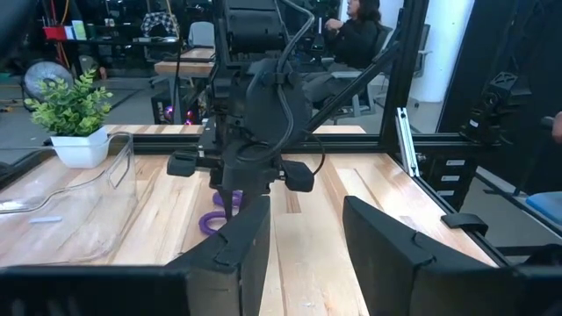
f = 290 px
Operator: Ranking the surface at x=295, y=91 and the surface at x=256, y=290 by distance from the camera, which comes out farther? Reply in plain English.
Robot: That would be the surface at x=295, y=91.
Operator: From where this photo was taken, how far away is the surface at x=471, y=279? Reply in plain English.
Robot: The surface at x=471, y=279 sits about 0.045 m away.
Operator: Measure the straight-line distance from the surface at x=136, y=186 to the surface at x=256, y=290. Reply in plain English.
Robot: About 0.432 m apart.
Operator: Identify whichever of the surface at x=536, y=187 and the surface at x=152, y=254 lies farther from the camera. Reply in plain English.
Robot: The surface at x=536, y=187 is deeper.
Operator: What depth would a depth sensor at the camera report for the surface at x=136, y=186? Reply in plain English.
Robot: About 0.449 m from the camera.
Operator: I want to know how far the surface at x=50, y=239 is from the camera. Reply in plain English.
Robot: 0.370 m from the camera.
